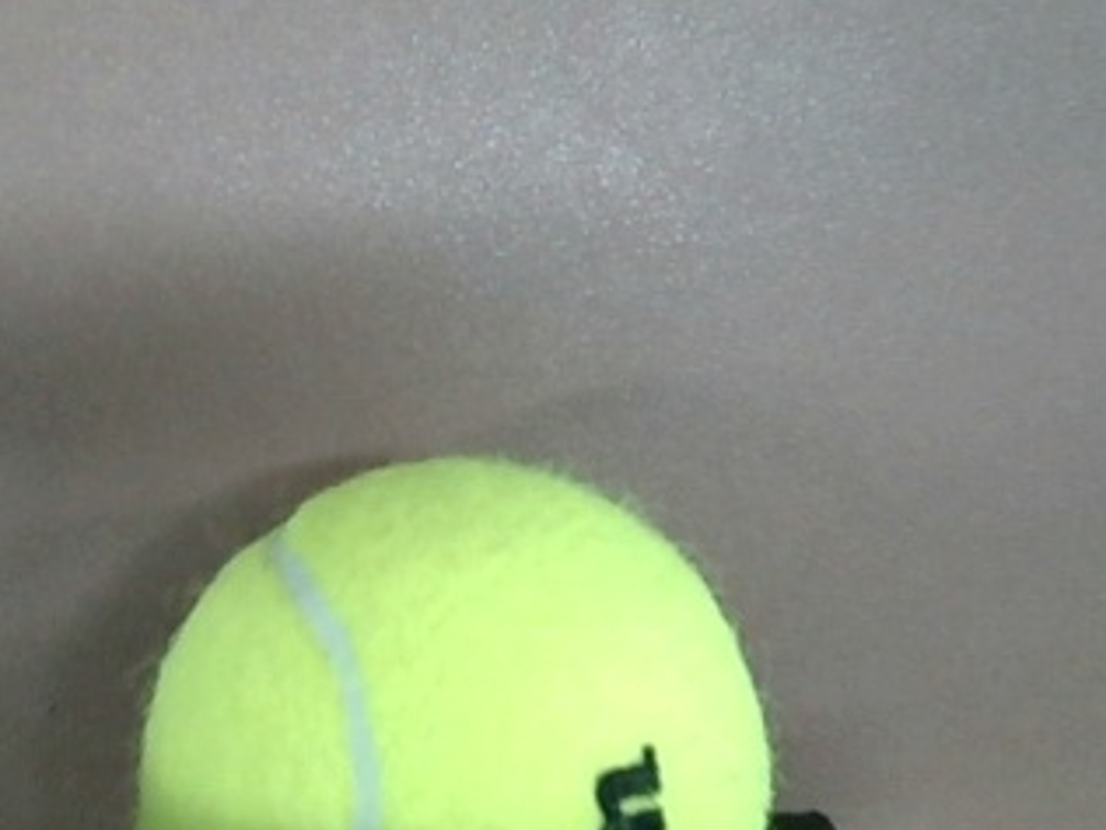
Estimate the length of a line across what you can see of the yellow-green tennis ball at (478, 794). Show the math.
Real size ≈ 6.3 cm
Opposite edges: (141, 794), (768, 794)
Apparent size = 768 − 141 = 627 px
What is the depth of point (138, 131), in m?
0.17
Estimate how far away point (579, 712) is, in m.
0.12
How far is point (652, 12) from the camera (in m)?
0.18
